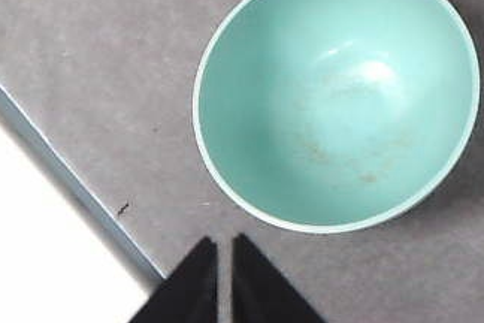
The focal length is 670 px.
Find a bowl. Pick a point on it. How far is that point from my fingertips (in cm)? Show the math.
Where the fingertips would meet: at (226, 258), depth ≈ 12.3 cm
Bowl: at (336, 91), depth ≈ 33.4 cm
Ahead = object depth − fingertip depth = 33.4 − 12.3 = 21.1 cm
Right of the fingertips ≈ 5.6 cm
Down from the fingertips ≈ -3.2 cm
Total distance = √(ahead² + right² + down²) = √(21.1² + 5.6² + (-3.2)²) = 22.1 cm
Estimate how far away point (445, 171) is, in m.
0.265
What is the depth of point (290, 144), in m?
0.332
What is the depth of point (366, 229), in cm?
31.1
